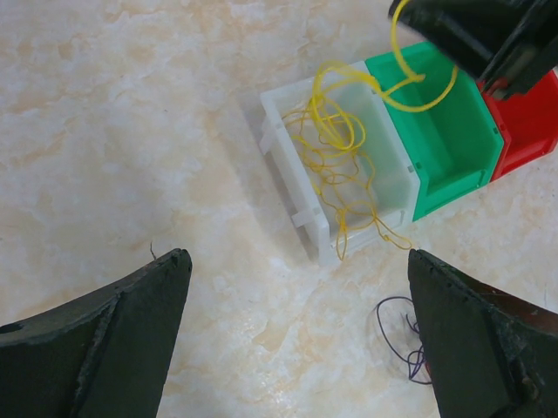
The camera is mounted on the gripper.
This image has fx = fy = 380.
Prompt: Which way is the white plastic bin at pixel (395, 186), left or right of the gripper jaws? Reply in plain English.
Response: I'm going with right.

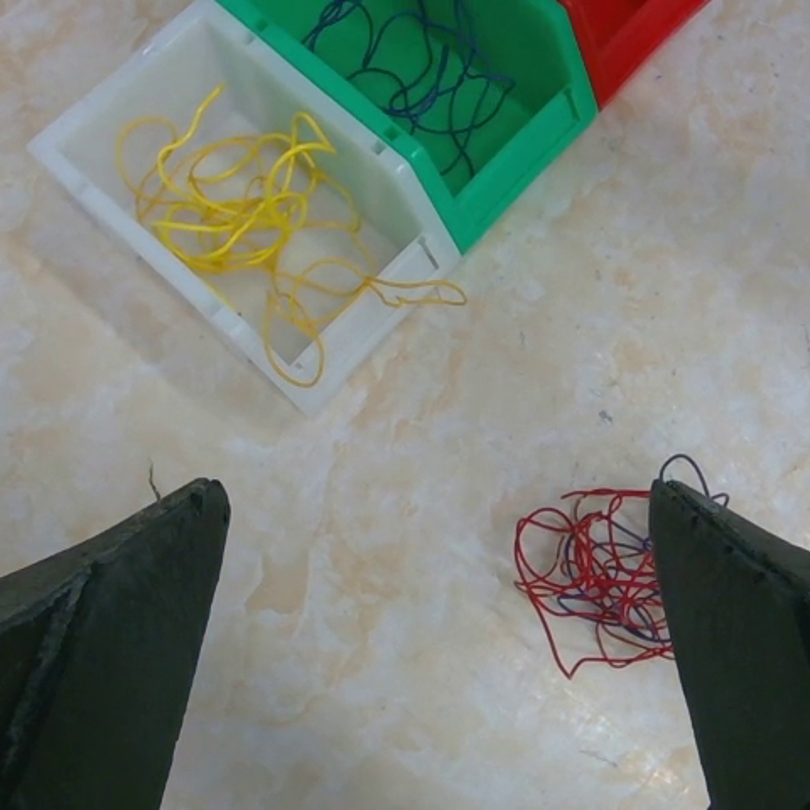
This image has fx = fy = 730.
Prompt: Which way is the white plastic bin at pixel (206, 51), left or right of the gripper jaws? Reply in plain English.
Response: I'm going with left.

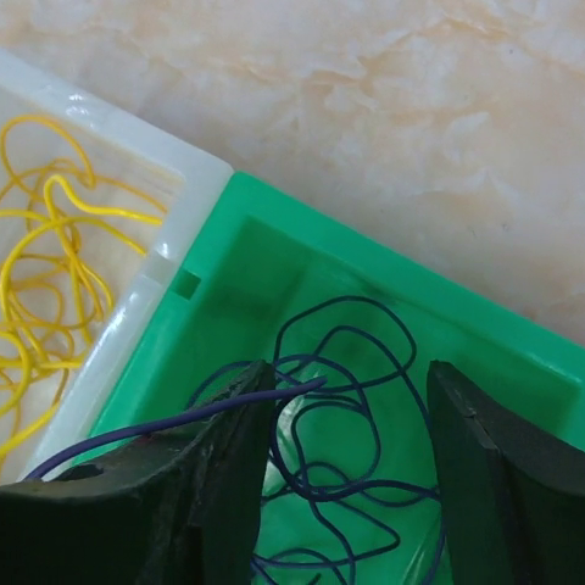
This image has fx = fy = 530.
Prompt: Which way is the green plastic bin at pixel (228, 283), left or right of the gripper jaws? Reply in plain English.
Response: I'm going with left.

